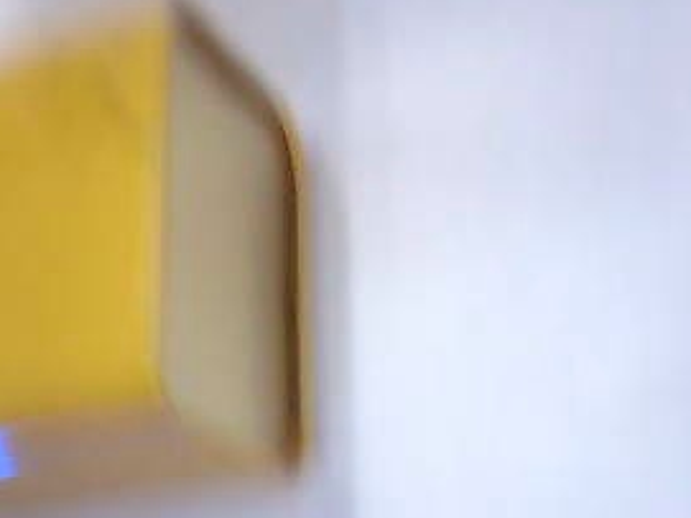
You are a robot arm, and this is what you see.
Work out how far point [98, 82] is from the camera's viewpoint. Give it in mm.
207
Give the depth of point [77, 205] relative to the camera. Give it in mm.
197
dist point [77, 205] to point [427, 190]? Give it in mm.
77
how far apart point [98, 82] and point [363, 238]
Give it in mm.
66
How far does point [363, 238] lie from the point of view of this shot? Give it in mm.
244
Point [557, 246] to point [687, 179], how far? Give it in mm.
27
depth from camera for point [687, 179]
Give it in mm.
221
